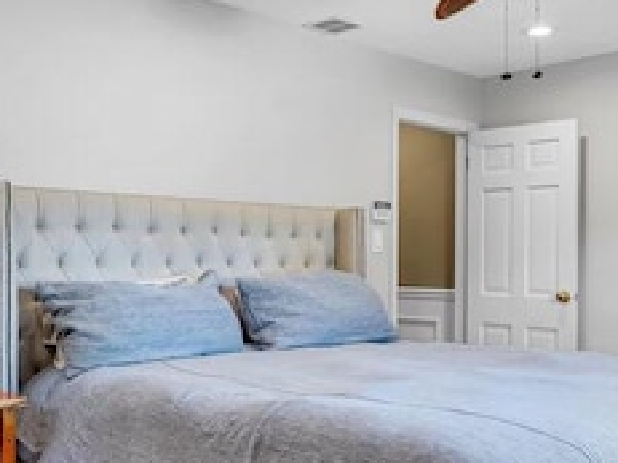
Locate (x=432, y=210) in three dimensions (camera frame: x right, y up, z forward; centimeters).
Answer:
(94, 16, 641)

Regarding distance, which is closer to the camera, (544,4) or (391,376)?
(391,376)

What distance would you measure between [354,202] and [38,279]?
2084 mm

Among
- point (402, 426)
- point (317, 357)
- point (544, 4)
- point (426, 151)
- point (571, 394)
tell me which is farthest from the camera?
point (426, 151)

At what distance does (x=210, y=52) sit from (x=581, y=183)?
8.14 feet

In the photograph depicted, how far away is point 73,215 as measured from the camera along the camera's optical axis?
3408mm

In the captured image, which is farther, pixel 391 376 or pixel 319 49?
pixel 319 49

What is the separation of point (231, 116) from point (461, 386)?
2.23 m

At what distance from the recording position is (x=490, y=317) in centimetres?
537

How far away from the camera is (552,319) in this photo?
5050 millimetres

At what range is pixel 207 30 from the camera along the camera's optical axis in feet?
13.4

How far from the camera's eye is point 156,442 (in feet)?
7.76

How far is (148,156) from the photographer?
3798mm

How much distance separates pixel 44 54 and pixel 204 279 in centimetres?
118

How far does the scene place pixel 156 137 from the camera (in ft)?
12.6

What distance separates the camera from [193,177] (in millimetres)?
3987

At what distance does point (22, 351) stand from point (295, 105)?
2029 mm

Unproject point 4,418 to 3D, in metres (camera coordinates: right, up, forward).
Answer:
(-1.03, -0.63, 2.73)

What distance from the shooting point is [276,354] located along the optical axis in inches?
128

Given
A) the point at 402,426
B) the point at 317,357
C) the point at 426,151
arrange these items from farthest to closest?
the point at 426,151, the point at 317,357, the point at 402,426

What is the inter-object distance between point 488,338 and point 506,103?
1563 mm

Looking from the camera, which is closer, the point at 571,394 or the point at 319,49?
the point at 571,394

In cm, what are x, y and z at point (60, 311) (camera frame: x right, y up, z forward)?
(-92, -30, 299)
